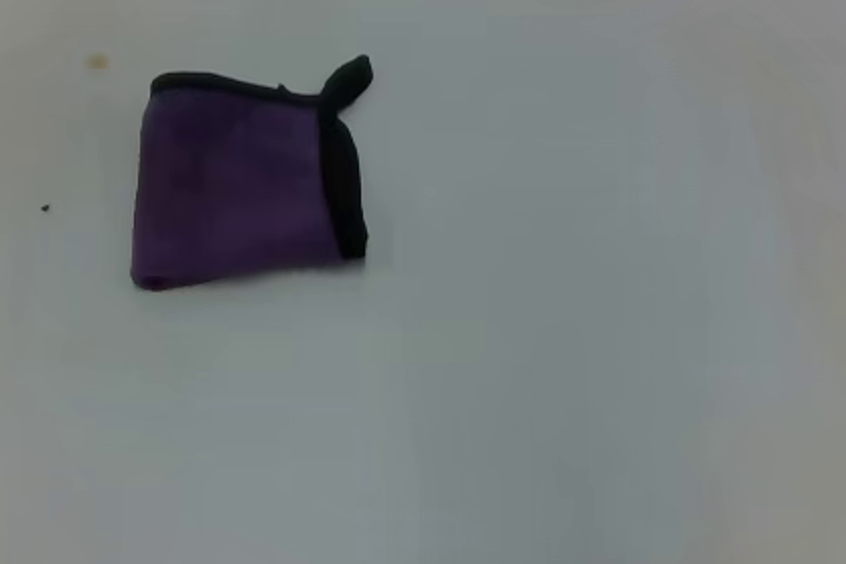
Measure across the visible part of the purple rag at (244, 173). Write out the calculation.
Real size ≈ 10.3 cm
Edges: (139, 183), (357, 164)
Size in pixels = √((357 − 139)² + (183 − 164)²) = 219 px
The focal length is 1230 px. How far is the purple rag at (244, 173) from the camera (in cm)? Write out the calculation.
Depth = focal length × real size ÷ size in pixels = 1230 × 10.3 ÷ 219 = 57.8 cm
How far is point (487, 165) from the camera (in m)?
0.598
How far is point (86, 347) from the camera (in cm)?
54.5
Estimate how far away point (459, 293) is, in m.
0.559
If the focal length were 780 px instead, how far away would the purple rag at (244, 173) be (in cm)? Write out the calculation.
Depth = focal length × real size ÷ size in pixels = 780 × 10.3 ÷ 219 = 36.7 cm
